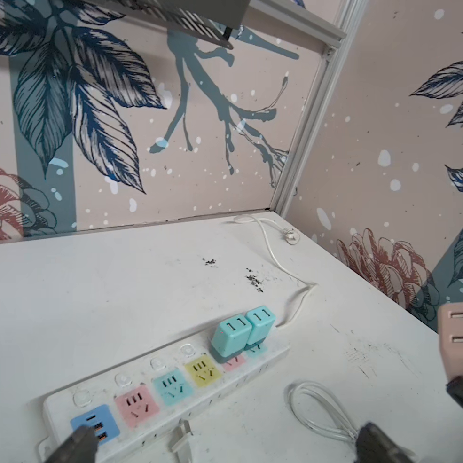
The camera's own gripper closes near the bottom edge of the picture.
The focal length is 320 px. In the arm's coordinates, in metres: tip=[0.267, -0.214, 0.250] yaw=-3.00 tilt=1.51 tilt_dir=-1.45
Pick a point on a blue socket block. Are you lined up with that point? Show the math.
Blue socket block: pixel (99, 418)
Spot straight below the gripper: below the image
Gap right in the image ≈ -0.063 m
Gap up in the image ≈ 0.132 m
Image right, in the arm's axes = (cos(yaw), sin(yaw)) = (cos(-3.00), sin(-3.00)) = (-0.990, -0.141)
Image up, in the arm's axes = (-sin(yaw), cos(yaw)) = (0.141, -0.990)
Move = gap right × image right + gap up × image up = -0.063 × (-0.990, -0.141) + 0.132 × (0.141, -0.990) = (0.081, -0.122) m
New position = tip + move = (0.267, -0.214) + (0.081, -0.122) = (0.348, -0.336) m
Length of the move = √(0.081² + (-0.122)²) = 0.146 m
Lined up (within 0.02 m)? 0.146 ≥ 0.02, so no
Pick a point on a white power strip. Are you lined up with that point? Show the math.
White power strip: pixel (134, 400)
Spot straight below the gripper: below the image
Gap right in the image ≈ -0.037 m
Gap up in the image ≈ 0.155 m
Image right, in the arm's axes = (cos(yaw), sin(yaw)) = (cos(-3.00), sin(-3.00)) = (-0.990, -0.141)
Image up, in the arm's axes = (-sin(yaw), cos(yaw)) = (0.141, -0.990)
Move = gap right × image right + gap up × image up = -0.037 × (-0.990, -0.141) + 0.155 × (0.141, -0.990) = (0.058, -0.148) m
New position = tip + move = (0.267, -0.214) + (0.058, -0.148) = (0.325, -0.362) m
Length of the move = √(0.058² + (-0.148)²) = 0.159 m
Lined up (within 0.02 m)? 0.159 ≥ 0.02, so no
